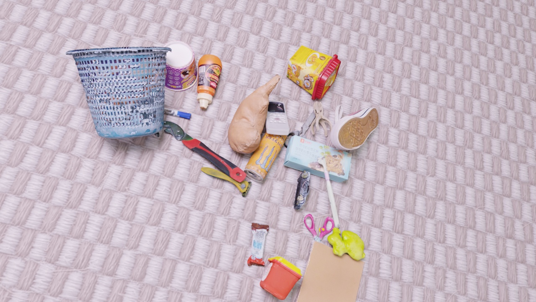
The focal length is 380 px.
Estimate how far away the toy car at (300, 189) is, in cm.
99.2
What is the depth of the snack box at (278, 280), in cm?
88.4
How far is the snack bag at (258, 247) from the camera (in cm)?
93.0
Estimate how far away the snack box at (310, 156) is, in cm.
102.1
